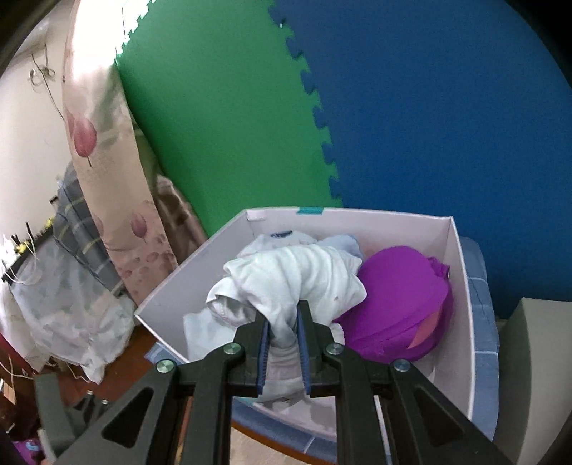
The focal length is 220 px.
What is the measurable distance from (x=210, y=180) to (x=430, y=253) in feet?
1.97

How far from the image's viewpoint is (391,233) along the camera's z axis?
0.781 ft

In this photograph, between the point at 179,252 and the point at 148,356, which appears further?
the point at 179,252

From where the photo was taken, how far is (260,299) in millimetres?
107

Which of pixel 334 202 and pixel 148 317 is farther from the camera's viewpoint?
pixel 334 202

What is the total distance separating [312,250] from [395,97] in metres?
0.31

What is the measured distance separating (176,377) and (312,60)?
430 millimetres

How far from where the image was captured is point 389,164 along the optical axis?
1.115 ft

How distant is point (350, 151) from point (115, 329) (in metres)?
1.24

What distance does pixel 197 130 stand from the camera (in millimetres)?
513

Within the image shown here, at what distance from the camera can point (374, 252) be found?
263 millimetres

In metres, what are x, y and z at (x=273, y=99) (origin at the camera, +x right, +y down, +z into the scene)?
(-0.018, -0.294, 0.365)

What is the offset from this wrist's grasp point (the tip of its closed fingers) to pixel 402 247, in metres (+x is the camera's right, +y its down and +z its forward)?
(0.102, -0.036, 0.040)

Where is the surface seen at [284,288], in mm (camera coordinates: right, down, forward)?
(1, 21, 113)

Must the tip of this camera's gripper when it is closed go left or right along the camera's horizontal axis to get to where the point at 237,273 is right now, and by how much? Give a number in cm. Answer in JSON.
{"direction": "left", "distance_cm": 2.5}

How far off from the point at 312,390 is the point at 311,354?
1.5cm

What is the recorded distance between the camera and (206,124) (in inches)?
19.15

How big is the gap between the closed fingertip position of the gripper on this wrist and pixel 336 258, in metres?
0.04

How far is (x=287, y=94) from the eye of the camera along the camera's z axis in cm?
34.7

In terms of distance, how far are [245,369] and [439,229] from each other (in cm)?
24.1

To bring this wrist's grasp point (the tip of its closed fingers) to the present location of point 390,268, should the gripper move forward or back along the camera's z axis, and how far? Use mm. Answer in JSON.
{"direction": "forward", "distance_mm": 25}

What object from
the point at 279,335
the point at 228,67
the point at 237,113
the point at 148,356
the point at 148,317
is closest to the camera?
the point at 279,335

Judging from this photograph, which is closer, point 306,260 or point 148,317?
point 306,260

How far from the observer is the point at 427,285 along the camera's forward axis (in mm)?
129

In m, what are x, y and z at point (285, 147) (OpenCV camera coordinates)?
(0.008, -0.212, 0.434)

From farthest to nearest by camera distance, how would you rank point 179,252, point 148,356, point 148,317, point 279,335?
point 179,252 → point 148,356 → point 148,317 → point 279,335

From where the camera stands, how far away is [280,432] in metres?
0.16
